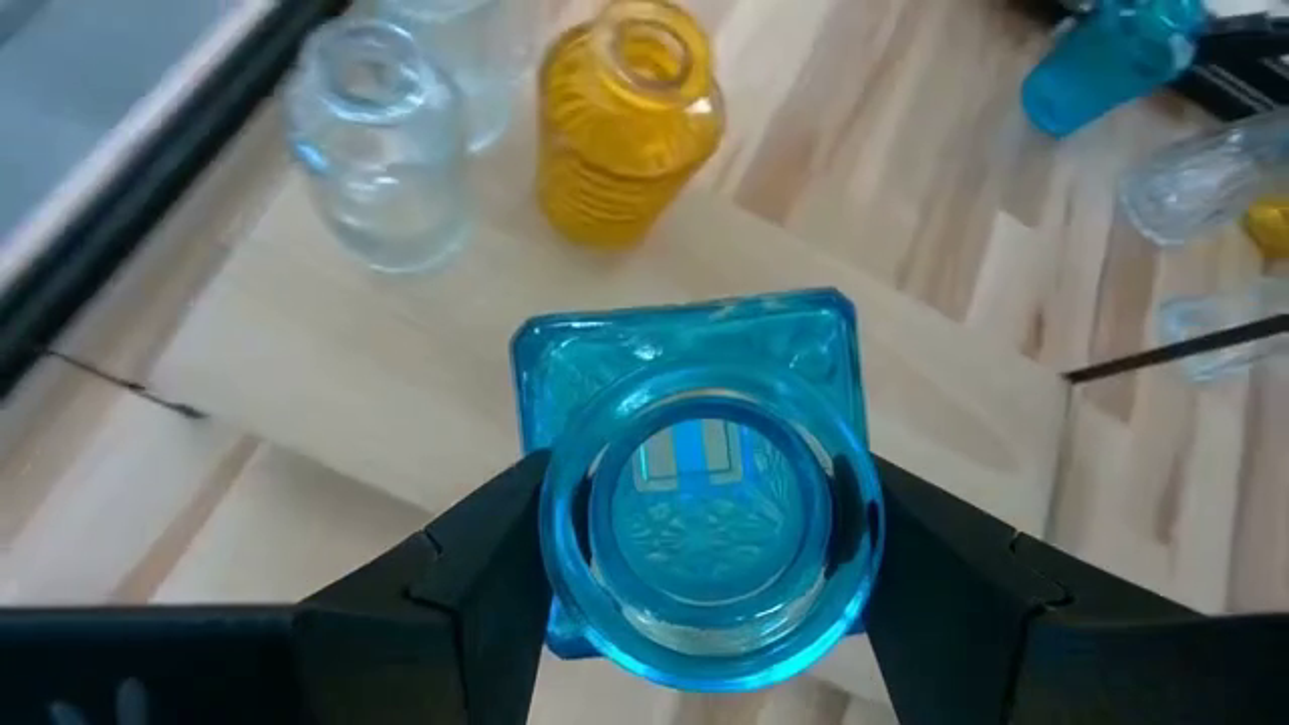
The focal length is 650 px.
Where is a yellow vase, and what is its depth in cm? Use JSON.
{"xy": [633, 111], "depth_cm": 22.4}
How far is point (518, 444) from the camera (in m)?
0.278
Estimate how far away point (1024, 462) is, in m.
0.342
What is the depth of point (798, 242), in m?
0.342
